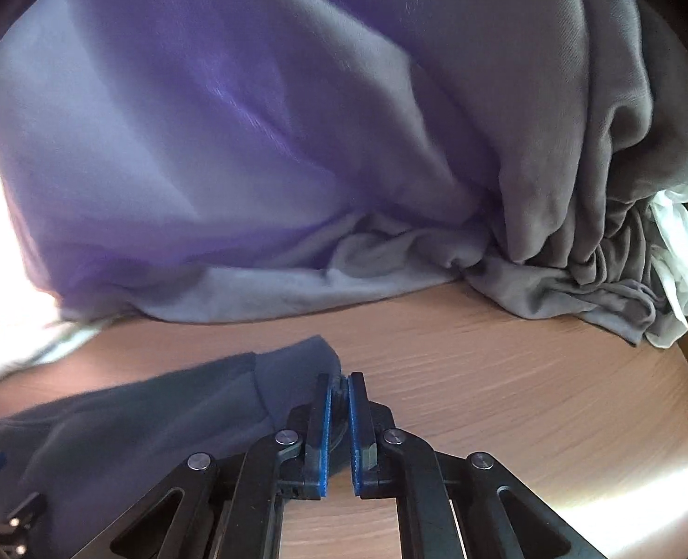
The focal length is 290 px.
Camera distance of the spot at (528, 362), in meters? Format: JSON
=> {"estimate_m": 0.195}
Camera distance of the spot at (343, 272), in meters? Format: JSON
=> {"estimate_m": 0.247}
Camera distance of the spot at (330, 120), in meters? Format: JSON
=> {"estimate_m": 0.175}
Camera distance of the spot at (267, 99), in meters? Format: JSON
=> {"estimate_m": 0.179}
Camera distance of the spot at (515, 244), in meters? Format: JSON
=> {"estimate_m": 0.211}
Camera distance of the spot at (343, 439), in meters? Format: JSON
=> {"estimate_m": 0.139}
